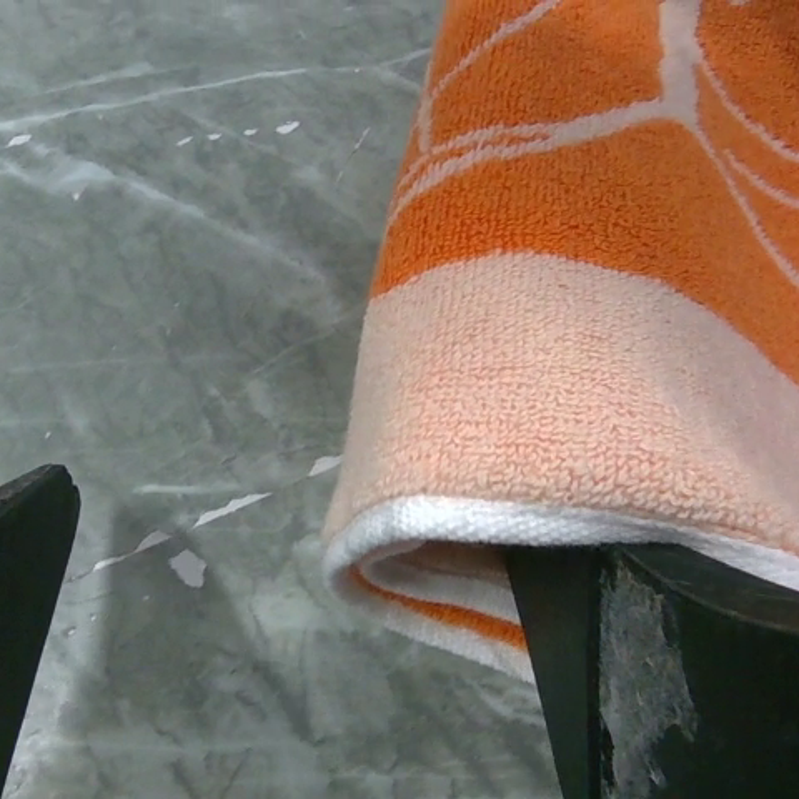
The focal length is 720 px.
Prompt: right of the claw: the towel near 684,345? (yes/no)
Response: yes

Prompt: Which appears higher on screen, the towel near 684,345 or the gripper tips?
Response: the towel near 684,345

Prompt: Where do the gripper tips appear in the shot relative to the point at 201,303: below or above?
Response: below

